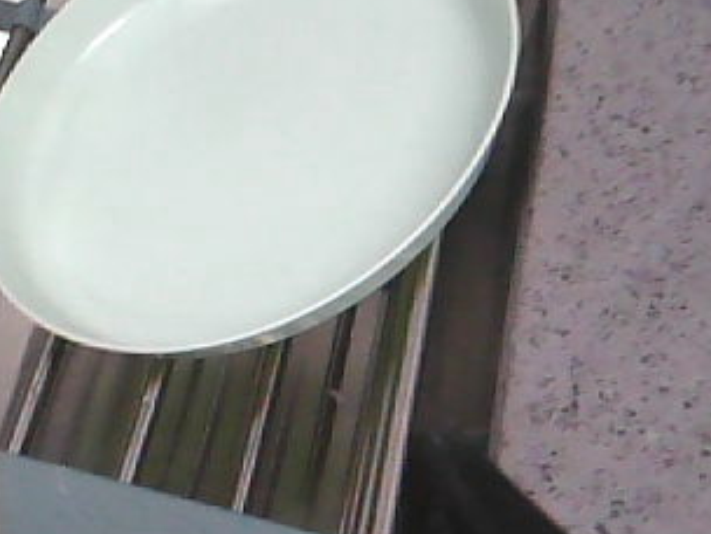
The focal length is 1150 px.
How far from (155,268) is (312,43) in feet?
0.312

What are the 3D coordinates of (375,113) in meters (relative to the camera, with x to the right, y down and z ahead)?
(0.006, -0.047, 0.351)

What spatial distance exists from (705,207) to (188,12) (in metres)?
0.189

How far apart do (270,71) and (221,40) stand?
0.085 feet

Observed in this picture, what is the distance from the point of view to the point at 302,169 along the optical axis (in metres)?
0.355

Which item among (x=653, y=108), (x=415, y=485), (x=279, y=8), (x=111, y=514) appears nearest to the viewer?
(x=415, y=485)

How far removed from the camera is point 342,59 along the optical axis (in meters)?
0.369

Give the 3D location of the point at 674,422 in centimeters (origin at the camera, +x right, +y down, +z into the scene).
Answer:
(7.3, 3.6, 28.0)

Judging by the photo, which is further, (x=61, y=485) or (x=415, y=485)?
(x=61, y=485)

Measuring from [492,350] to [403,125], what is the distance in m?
0.076

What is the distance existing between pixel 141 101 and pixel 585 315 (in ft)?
0.569

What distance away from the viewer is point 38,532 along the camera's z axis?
24.0cm

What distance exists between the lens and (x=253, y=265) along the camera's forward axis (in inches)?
13.09

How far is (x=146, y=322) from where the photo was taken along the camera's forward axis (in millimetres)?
328

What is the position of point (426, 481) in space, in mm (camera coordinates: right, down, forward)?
(7, 20, 109)

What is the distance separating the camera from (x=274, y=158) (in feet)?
1.187

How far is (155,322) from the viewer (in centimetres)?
32.7

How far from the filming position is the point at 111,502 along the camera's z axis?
239 mm

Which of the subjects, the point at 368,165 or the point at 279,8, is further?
the point at 279,8

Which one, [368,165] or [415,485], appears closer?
[415,485]

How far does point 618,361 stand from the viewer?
287 mm

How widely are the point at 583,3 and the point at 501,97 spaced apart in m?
0.079

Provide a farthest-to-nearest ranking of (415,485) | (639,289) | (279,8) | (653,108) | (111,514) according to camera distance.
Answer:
(279,8) > (653,108) > (639,289) > (111,514) > (415,485)
